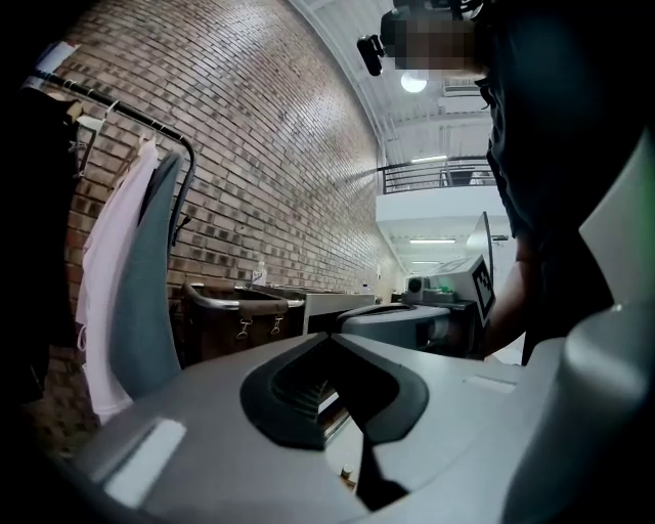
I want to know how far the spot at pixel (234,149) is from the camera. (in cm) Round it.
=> 68 cm
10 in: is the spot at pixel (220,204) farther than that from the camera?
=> yes
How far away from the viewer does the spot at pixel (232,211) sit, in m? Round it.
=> 0.72 m
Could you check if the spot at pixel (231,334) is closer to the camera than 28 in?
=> yes
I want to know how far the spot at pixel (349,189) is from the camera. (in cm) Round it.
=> 199 cm
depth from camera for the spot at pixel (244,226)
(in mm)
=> 783 mm
